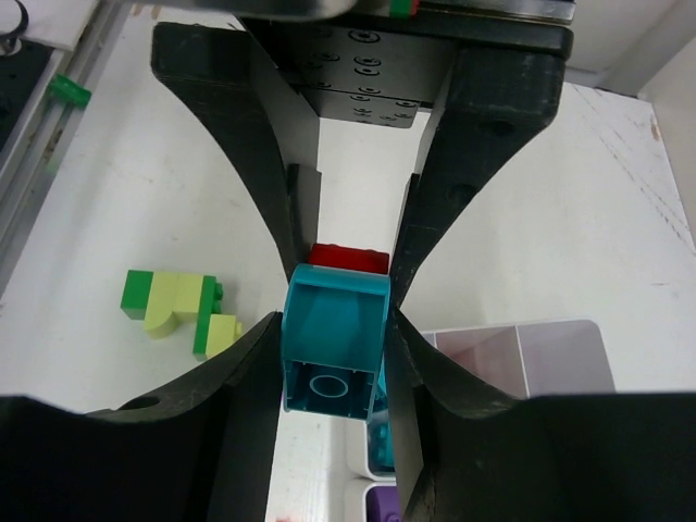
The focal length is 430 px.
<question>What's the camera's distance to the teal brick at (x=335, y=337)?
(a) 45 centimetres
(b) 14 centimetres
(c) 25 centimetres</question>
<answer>(b)</answer>
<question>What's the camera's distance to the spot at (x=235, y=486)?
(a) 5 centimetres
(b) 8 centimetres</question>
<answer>(b)</answer>
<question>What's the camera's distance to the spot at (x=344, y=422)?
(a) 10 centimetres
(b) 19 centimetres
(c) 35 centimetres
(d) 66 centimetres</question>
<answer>(c)</answer>
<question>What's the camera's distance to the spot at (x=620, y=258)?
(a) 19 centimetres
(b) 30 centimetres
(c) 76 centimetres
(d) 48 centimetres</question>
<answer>(d)</answer>
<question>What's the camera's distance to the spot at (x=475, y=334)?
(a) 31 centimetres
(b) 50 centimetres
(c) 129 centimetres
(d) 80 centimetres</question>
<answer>(a)</answer>
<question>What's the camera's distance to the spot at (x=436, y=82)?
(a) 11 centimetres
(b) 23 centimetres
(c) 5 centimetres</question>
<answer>(a)</answer>
